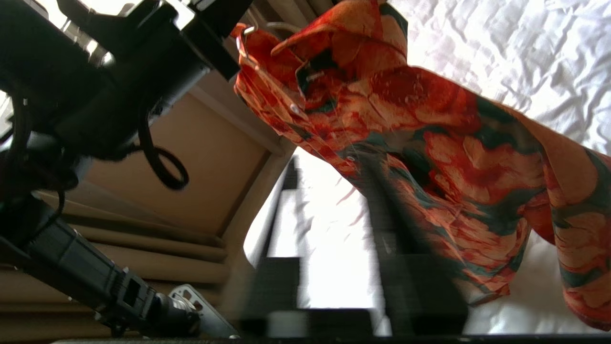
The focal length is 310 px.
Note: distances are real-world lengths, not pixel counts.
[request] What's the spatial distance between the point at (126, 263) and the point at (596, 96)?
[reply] 164 centimeters
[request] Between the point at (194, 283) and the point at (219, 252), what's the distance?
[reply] 23 centimeters
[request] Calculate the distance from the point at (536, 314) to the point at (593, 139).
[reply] 40 centimeters
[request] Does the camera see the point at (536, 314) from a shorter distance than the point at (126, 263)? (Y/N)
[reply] Y
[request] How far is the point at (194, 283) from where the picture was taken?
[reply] 164 centimeters
